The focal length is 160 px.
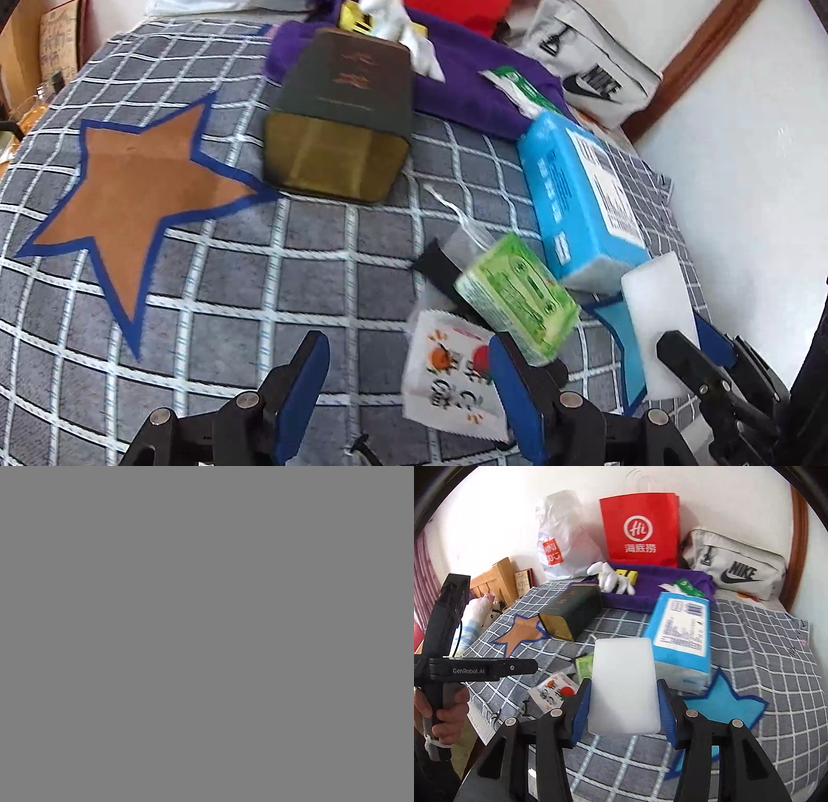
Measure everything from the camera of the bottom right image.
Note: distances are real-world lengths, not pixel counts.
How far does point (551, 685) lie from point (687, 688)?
18.7 centimetres

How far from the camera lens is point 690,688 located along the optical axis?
0.615 feet

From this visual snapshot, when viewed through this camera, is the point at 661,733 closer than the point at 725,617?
Yes

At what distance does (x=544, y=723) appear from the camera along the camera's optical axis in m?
0.064

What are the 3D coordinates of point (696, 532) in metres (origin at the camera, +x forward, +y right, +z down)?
(0.351, 0.210, -0.322)

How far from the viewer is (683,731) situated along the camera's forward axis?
0.065 m

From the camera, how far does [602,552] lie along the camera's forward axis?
494mm

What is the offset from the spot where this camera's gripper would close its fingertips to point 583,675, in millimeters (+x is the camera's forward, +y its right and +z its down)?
(75, -55, 8)

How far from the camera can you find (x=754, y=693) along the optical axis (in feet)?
0.533

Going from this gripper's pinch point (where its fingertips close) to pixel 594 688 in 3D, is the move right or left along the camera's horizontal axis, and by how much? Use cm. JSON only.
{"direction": "left", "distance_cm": 2.2}

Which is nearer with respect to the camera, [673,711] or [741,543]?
[673,711]

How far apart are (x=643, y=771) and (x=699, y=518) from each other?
0.663 metres

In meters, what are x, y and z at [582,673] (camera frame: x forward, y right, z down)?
(0.207, -0.057, 0.043)

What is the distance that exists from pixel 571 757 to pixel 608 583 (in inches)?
13.42

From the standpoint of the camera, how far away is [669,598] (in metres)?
0.257

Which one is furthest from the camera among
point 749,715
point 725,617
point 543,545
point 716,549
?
point 543,545

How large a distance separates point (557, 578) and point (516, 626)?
0.881 feet

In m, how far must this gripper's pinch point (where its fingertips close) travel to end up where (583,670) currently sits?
0.099

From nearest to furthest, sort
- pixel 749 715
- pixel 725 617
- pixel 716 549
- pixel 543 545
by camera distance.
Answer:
pixel 749 715 → pixel 725 617 → pixel 716 549 → pixel 543 545

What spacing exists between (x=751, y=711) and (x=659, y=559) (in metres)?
0.453

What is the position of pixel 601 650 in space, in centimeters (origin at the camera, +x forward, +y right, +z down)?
(13.0, -1.9, 0.7)

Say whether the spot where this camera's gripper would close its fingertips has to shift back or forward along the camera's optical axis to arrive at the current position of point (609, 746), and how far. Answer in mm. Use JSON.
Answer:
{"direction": "forward", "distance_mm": 29}

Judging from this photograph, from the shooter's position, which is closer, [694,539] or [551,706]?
[551,706]

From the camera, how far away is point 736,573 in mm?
341

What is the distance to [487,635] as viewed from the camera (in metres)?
0.336

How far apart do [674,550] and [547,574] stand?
1.570 ft

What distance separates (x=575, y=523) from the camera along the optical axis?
0.375 metres
